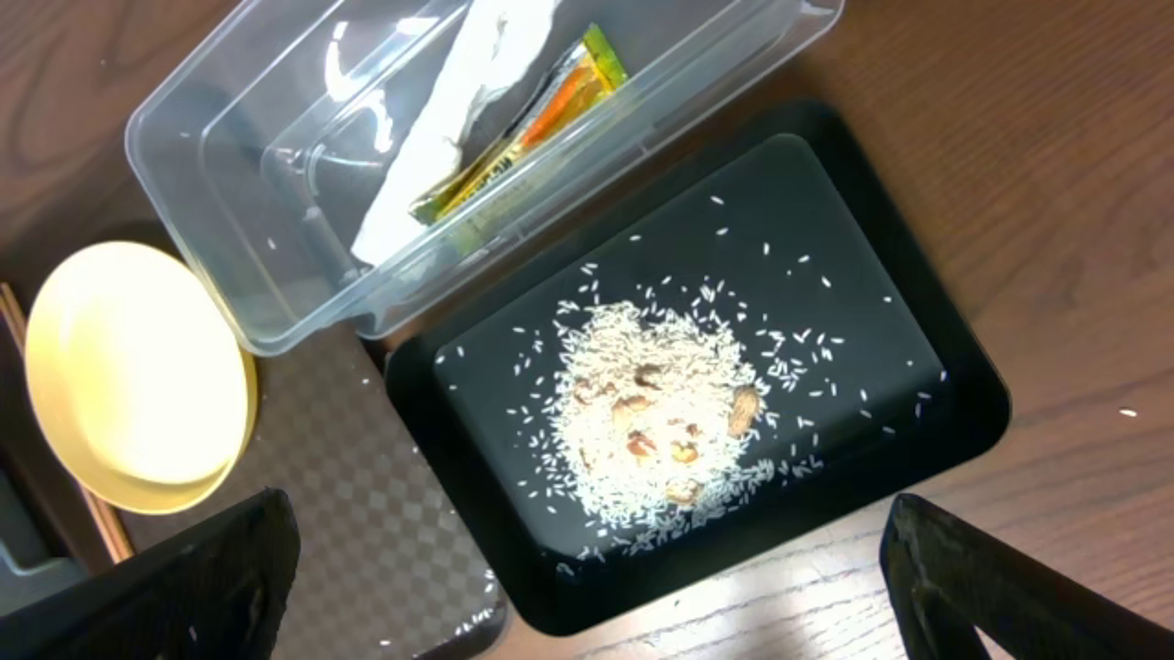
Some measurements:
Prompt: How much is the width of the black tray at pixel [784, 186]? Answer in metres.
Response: Approximately 0.200 metres.

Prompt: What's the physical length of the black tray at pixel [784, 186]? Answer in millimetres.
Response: Roughly 283 millimetres.

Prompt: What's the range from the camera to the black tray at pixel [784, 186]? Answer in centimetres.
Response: 30.5 centimetres, roughly.

